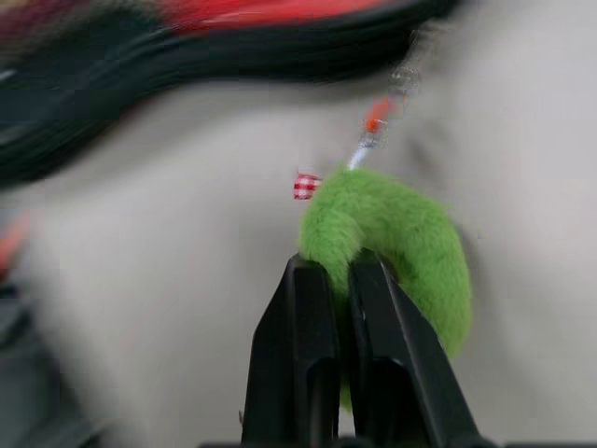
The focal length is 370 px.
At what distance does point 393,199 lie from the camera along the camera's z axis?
0.314ft

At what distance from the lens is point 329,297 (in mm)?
72

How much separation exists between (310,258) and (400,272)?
0.029m

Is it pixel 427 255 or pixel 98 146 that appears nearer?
pixel 427 255

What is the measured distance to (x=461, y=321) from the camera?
0.092 m

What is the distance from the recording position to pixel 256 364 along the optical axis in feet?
0.208

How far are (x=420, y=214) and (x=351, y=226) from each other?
0.021m

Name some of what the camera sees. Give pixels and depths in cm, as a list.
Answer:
- green fuzzy charm (401,239): 9.6 cm

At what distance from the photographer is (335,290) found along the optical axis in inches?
3.12

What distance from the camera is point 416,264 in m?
0.095

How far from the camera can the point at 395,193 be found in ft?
0.316

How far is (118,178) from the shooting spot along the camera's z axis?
0.494 feet

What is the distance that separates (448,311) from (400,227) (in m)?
0.024

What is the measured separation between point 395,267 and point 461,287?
1.7 centimetres

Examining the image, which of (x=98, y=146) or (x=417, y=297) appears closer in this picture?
(x=417, y=297)

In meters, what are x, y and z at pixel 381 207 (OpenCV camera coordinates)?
(0.023, -0.004, 0.095)

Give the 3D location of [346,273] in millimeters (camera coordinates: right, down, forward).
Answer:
(12, 11, 80)
